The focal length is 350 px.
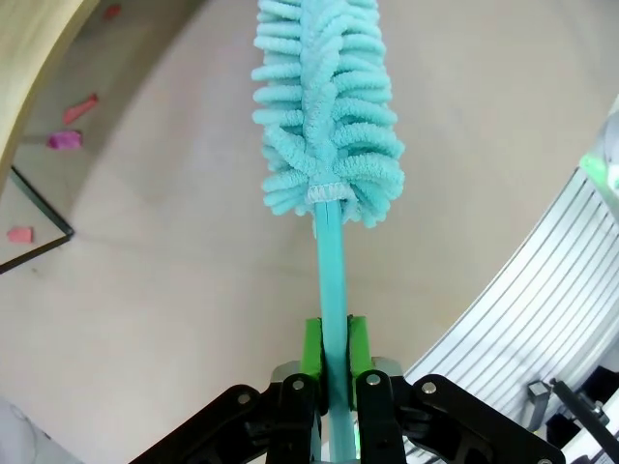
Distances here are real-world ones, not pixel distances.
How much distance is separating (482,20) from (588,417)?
52.8 cm

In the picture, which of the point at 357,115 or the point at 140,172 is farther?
the point at 140,172

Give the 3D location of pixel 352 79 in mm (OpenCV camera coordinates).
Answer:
(15, -59, 122)

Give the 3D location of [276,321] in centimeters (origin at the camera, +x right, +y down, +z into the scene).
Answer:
(-3.7, 8.7, 35.7)

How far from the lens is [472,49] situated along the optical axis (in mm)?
291

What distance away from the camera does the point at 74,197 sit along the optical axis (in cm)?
32.2

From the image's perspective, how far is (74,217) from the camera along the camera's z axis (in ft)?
1.075

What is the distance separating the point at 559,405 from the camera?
56.3cm

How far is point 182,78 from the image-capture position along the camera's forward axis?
297mm

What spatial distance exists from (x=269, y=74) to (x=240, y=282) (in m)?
0.251

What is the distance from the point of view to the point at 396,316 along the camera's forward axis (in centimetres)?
35.7

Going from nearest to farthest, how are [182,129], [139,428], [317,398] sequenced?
[317,398]
[182,129]
[139,428]

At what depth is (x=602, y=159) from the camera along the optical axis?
1.472 feet

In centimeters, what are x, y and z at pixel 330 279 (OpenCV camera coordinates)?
(0.7, 1.5, 12.7)

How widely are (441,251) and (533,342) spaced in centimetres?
38.0

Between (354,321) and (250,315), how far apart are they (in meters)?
0.237

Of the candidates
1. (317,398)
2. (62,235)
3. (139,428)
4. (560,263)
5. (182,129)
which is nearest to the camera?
(317,398)

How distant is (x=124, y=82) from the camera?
0.969 feet

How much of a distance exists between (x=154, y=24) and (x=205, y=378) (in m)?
0.391

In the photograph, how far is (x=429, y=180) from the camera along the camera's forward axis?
32.3 centimetres

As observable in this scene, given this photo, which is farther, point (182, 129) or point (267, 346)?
point (267, 346)

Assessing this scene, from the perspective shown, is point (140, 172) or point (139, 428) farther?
point (139, 428)

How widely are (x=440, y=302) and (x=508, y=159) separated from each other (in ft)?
0.550
